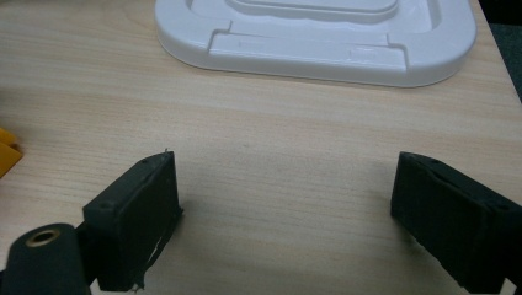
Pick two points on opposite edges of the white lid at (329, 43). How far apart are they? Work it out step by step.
Actual size ≈ 15.1 cm
Opposite edges: (161, 43), (472, 43)
Apparent size = 472 - 161 = 311 px
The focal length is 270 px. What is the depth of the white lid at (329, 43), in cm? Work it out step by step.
Distance = focal length × actual size / apparent size = 270 × 15.1 / 311 = 13.1 cm
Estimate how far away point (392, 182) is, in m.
0.105
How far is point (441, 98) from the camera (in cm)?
12.5
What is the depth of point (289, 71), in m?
0.129
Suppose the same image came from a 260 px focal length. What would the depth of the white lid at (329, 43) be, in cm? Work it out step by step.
Distance = focal length × actual size / apparent size = 260 × 15.1 / 311 = 12.6 cm
